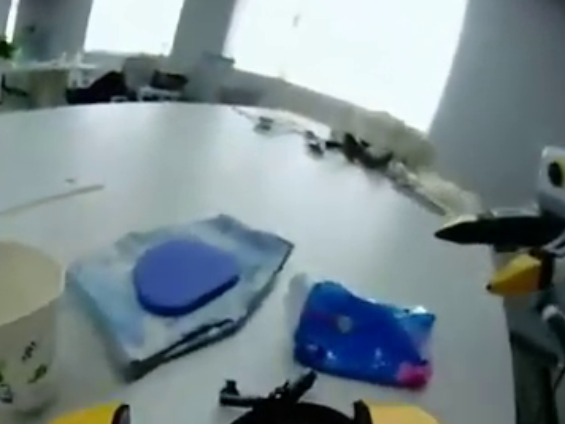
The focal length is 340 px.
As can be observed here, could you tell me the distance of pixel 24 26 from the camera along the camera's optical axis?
11.992 feet

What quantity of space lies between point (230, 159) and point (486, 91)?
2.021 metres

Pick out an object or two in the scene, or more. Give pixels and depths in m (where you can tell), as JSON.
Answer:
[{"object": "paper cup", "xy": [3, 318]}, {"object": "blue tissue packet", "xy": [362, 335], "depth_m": 0.271}, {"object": "white table", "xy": [167, 158], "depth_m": 0.583}, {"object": "blue disc", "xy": [183, 281], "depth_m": 0.264}]

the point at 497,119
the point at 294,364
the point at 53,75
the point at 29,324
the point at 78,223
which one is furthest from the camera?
the point at 53,75

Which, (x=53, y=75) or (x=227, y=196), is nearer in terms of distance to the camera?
(x=227, y=196)

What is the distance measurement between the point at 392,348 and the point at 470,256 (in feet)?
1.549

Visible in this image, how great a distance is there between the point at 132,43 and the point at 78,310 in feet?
12.574

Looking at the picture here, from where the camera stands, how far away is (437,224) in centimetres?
74.0

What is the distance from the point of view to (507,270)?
0.210 meters

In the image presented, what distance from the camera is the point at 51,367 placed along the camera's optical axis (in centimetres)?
13.1

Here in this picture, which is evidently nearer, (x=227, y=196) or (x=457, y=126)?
(x=227, y=196)

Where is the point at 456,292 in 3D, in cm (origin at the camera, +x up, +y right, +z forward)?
(-10.8, 26.2, 44.4)

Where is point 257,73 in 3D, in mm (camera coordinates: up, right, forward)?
(1130, -165, 2582)

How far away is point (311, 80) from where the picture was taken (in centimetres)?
241.6

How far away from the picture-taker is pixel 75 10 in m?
3.385

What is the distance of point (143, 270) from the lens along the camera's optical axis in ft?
0.839

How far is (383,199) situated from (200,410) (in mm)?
663

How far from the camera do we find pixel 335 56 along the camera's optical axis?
7.524 ft
